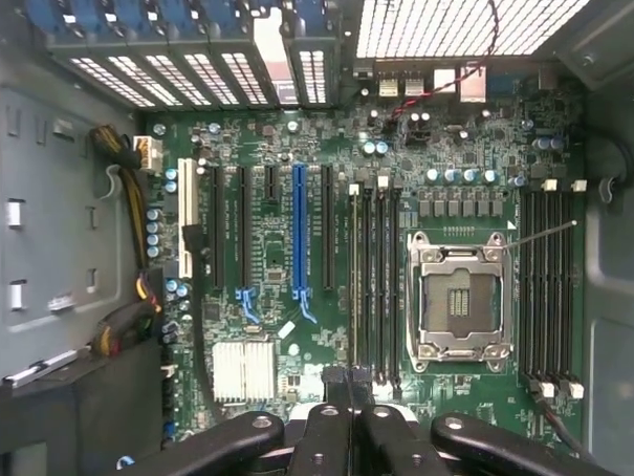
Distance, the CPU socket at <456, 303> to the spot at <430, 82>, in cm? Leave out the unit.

15.9

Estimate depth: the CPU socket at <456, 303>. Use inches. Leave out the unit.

11.8

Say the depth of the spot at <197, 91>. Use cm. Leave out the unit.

27.1

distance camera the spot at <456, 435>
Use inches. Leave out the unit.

3.7

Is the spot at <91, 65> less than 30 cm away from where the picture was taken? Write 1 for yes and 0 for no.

1

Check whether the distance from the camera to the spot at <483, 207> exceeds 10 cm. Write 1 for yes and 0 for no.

1

